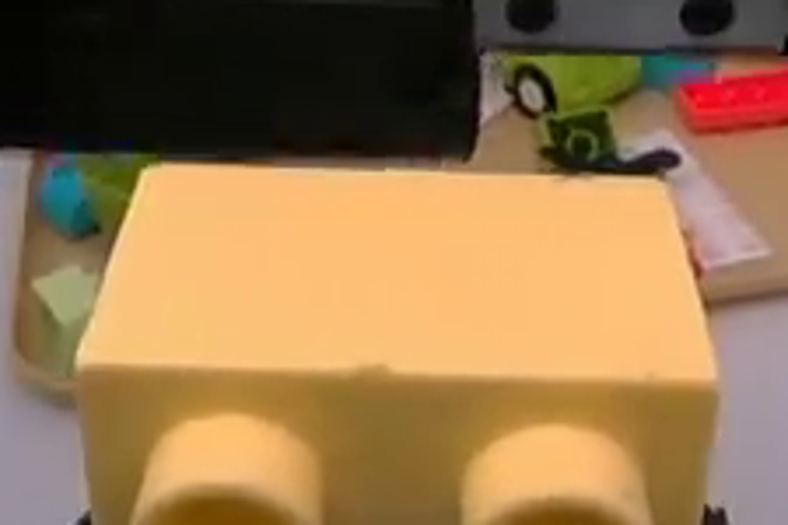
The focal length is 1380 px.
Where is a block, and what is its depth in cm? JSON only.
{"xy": [397, 407], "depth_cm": 6.6}
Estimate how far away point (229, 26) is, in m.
0.14
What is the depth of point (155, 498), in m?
0.07
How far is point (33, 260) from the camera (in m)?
0.58
